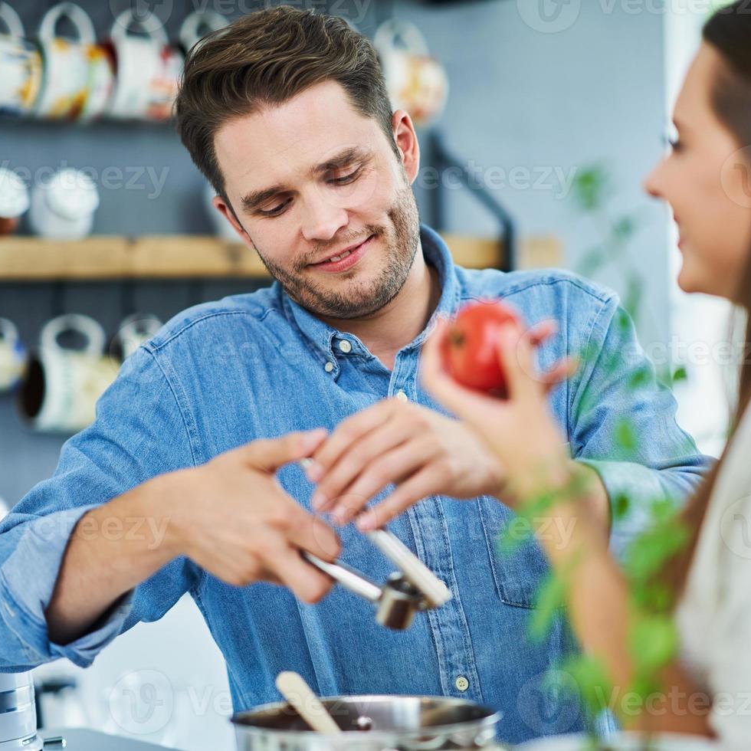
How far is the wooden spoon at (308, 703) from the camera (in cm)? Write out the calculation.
Edge pixels: (281, 672), (330, 735)
Real size parallel to the image plane ≈ 5.9 cm
Size in the image = √((330 - 281)² + (735 - 672)²) = 80 px
Focal length ≈ 1210 px
Depth = focal length × real size / size in the image = 1210 × 5.9 / 80 = 89.2 cm
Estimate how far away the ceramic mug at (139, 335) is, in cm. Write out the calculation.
Edge pixels: (112, 353), (157, 316)
Real size parallel to the image plane ≈ 12.1 cm
Size in the image = √((157 - 112)² + (353 - 316)²) = 58 px
Depth = focal length × real size / size in the image = 1210 × 12.1 / 58 = 252.4 cm
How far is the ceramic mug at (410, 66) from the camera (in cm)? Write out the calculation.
Edge pixels: (393, 19), (429, 126)
Real size parallel to the image plane ≈ 26.5 cm
Size in the image = √((429 - 393)² + (126 - 19)²) = 113 px
Depth = focal length × real size / size in the image = 1210 × 26.5 / 113 = 283.8 cm
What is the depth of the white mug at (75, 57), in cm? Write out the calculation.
Edge pixels: (69, 2), (63, 120)
Real size parallel to the image plane ≈ 23.4 cm
Size in the image = √((69 - 63)² + (120 - 2)²) = 118 px
Depth = focal length × real size / size in the image = 1210 × 23.4 / 118 = 239.9 cm
